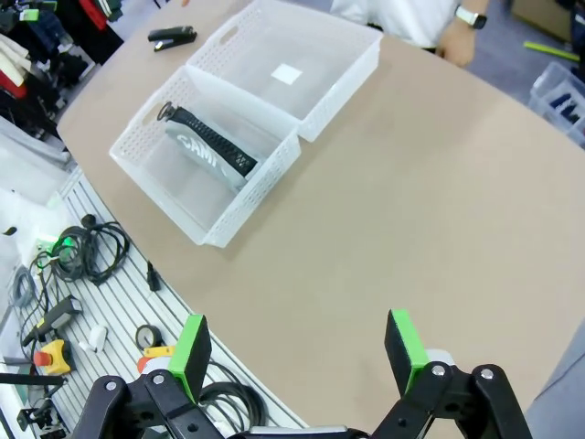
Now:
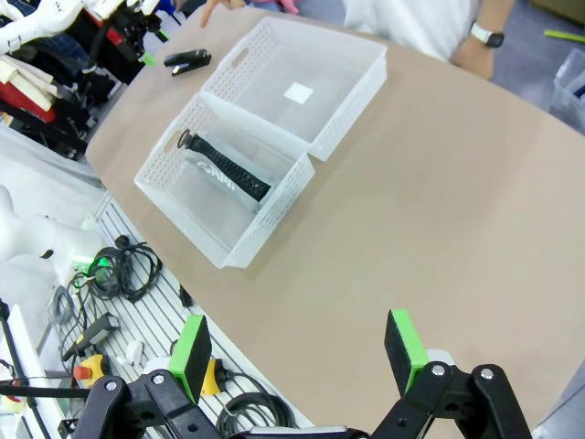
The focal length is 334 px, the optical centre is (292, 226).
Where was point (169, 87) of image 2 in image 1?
[150, 62]
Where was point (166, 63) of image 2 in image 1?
[150, 38]
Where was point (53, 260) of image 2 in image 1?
[16, 237]
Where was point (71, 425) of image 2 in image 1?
[31, 415]
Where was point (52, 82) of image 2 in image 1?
[27, 57]
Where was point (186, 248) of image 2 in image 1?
[160, 225]
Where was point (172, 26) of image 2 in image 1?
[152, 9]
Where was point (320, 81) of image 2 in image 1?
[309, 64]
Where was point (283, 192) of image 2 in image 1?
[269, 169]
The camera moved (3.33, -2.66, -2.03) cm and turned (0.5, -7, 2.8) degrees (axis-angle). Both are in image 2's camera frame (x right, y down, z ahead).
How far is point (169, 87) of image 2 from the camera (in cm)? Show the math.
In image 1: (150, 62)
Lens distortion: too large to triangulate
Estimated depth ≈ 76.1 cm
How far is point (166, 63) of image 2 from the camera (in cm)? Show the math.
In image 1: (150, 38)
Lens distortion: too large to triangulate
Estimated depth ≈ 72.5 cm
